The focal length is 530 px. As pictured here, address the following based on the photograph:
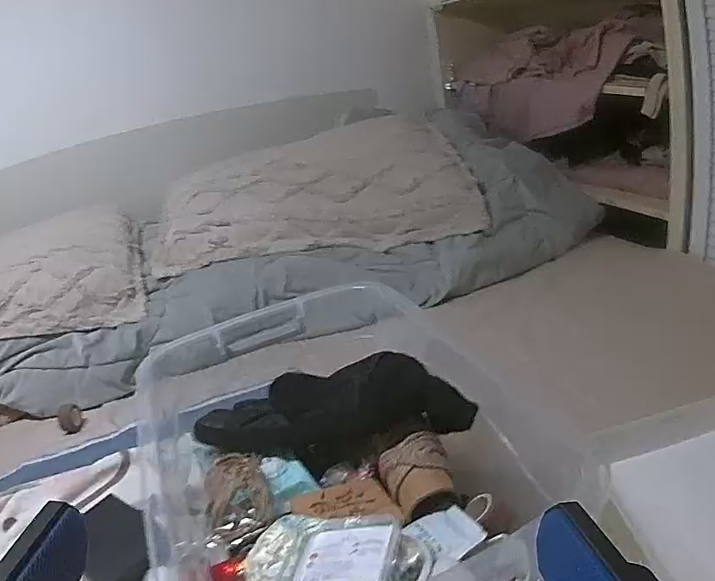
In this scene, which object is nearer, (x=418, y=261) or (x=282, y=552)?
(x=282, y=552)

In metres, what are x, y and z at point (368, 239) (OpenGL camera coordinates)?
(0.022, 0.101, -1.049)

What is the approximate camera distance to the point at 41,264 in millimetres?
863

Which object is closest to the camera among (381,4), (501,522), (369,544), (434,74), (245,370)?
(369,544)

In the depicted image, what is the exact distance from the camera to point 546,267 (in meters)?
1.07

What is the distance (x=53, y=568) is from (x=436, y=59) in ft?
5.52

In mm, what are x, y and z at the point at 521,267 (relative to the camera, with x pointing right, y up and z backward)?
(335, 52, -1057)

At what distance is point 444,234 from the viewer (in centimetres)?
106.2

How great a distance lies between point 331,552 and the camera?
0.32 metres

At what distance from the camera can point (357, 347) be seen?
565 millimetres

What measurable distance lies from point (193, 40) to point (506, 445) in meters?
1.25

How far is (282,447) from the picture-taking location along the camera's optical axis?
446mm

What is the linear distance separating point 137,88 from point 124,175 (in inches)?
8.90

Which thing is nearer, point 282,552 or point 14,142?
point 282,552

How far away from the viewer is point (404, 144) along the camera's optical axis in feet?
3.82

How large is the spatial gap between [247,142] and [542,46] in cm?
83.1

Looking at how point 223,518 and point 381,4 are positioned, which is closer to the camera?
point 223,518

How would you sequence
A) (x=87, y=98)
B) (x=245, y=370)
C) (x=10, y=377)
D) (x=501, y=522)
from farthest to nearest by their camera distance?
(x=87, y=98) → (x=10, y=377) → (x=245, y=370) → (x=501, y=522)

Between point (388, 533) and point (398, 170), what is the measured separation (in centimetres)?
89.5

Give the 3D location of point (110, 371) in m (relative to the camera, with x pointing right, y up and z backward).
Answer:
(-0.419, -0.130, -0.831)

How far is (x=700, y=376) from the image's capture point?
2.132 feet

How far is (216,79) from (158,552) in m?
1.25

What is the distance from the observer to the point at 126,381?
843 millimetres
